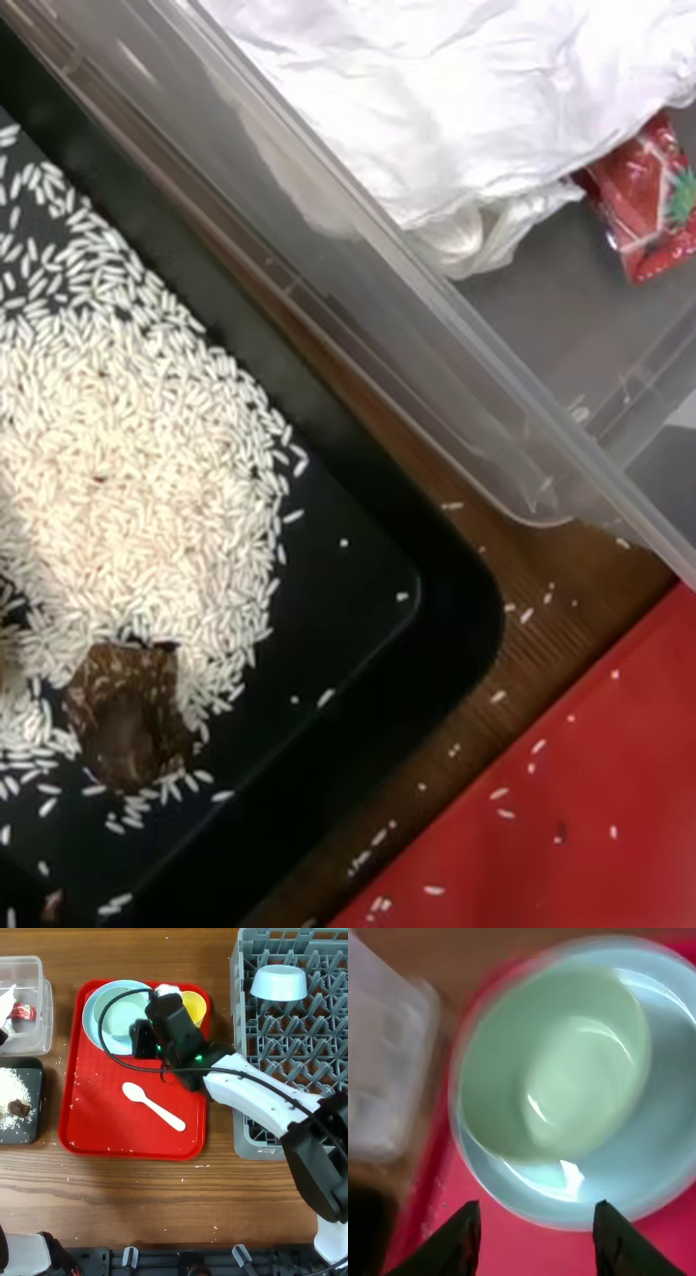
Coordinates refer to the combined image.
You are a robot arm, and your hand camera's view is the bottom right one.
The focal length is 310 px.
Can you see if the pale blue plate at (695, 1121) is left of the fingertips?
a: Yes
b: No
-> b
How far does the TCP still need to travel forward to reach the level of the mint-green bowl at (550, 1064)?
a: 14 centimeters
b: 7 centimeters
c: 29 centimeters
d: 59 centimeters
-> a
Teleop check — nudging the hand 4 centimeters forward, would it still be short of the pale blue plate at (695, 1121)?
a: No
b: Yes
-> b
